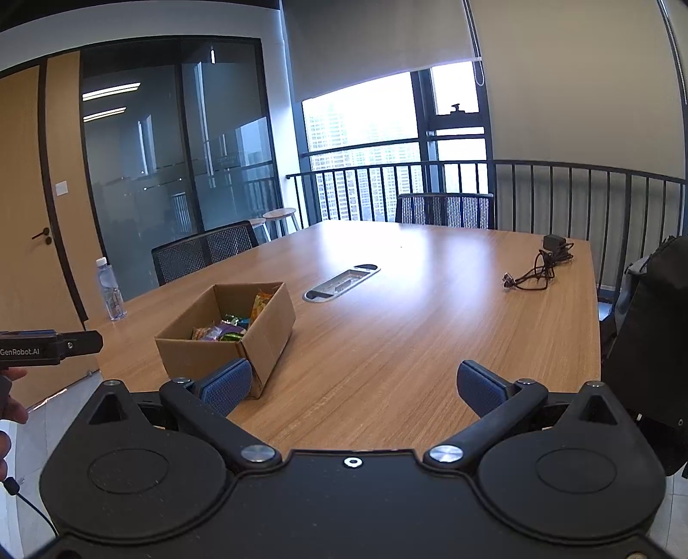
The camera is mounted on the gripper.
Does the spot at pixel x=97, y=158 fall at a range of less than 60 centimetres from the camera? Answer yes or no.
No.

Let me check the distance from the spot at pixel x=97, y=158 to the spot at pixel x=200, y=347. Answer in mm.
Around 2153 millimetres.

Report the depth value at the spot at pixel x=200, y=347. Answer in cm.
It's 38.1 centimetres away.

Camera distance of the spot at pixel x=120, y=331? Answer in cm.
66.5 centimetres, roughly.

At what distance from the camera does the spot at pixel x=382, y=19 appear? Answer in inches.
Depth: 69.5 inches.

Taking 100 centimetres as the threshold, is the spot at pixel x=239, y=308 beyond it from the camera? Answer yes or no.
No.

